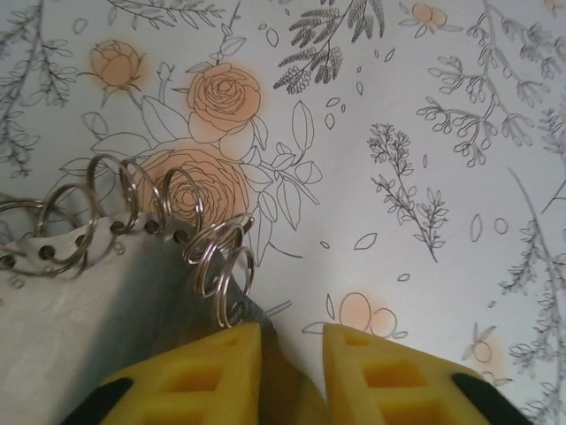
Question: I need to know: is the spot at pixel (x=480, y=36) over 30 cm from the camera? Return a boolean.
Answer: False

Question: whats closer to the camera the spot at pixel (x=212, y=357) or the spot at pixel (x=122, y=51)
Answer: spot at pixel (x=212, y=357)

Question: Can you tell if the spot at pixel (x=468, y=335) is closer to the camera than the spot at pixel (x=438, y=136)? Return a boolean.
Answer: True

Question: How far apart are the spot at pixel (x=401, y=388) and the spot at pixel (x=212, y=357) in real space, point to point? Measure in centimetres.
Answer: 3.8

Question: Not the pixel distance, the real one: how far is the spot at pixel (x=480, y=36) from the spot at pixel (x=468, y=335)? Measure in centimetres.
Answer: 13.6

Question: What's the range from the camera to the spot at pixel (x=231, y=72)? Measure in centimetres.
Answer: 12.9

